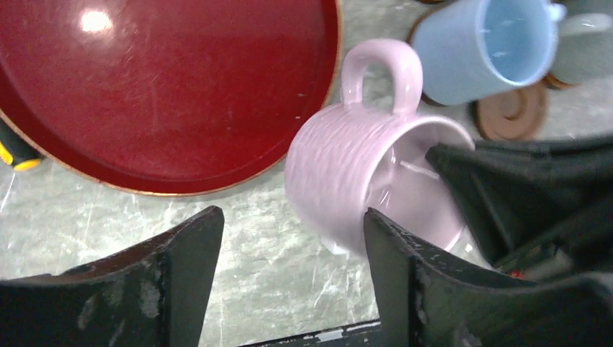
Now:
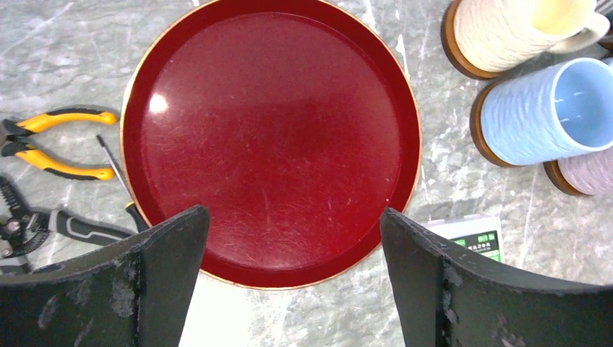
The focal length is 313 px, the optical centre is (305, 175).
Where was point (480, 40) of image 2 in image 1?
out of view
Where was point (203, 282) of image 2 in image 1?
[70, 180]
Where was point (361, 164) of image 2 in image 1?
[272, 72]
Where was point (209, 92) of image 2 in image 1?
out of view
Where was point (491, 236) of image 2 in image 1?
hidden
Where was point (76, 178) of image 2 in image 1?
out of view
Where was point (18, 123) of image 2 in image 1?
out of view
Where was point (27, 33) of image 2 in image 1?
out of view
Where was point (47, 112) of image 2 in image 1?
out of view
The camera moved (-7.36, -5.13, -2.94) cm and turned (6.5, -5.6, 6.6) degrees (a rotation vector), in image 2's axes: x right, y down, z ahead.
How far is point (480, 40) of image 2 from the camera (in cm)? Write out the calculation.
In image 1: out of view, so can't triangulate
Depth by eye ~ 33.3 cm
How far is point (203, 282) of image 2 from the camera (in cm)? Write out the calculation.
In image 1: (70, 180)
Lens distortion: small
With the camera's turn undone = (70, 180) rotated by (-6.5, 5.6, -6.6) degrees = (116, 238)
Parallax in x = 116 - 203 = -87 px
Pixels from centre = 116 - 305 = -189 px
Depth = (focal length * move right - pixels from centre * move ahead) / parallax = (313 * (-7.36) - (-189) * (-2.94)) / (-87) = (-2303.68 - 555.66) / (-87) = -2859.34 / (-87) = 32.9 cm
